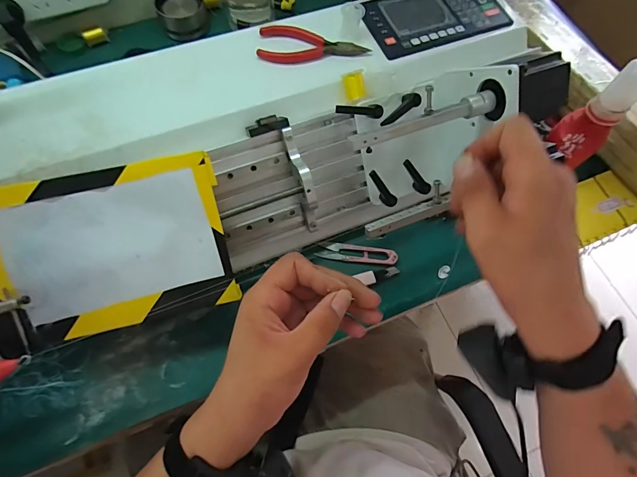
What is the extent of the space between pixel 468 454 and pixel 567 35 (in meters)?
0.690

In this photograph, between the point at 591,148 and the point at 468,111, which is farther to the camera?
the point at 591,148

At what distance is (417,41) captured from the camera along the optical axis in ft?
1.388

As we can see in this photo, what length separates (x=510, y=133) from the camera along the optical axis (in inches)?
9.90

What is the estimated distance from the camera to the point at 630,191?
0.511 meters

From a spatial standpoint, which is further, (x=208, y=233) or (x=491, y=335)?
(x=208, y=233)

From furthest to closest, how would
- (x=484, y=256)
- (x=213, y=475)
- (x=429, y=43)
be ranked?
(x=429, y=43) → (x=213, y=475) → (x=484, y=256)

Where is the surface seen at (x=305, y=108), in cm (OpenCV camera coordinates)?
(-1.5, -14.3, 40.1)

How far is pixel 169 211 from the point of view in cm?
33.8

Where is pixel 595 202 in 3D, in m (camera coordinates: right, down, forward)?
(0.371, -0.048, 0.489)

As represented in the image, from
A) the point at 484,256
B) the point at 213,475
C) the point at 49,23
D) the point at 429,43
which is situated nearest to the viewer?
the point at 484,256

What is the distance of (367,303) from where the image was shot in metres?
0.299

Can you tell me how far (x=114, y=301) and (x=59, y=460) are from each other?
0.178 m

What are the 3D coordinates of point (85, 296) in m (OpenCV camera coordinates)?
(-0.212, 0.053, 0.333)

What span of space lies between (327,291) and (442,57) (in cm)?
31.1

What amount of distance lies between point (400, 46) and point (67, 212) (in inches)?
15.19

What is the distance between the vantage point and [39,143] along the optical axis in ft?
1.139

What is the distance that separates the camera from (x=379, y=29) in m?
0.426

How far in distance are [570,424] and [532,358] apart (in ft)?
0.220

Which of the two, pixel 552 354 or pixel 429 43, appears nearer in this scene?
pixel 552 354

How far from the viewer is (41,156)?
34.6 cm

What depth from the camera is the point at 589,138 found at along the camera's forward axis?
450 millimetres

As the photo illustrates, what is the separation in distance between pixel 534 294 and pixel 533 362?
61 mm
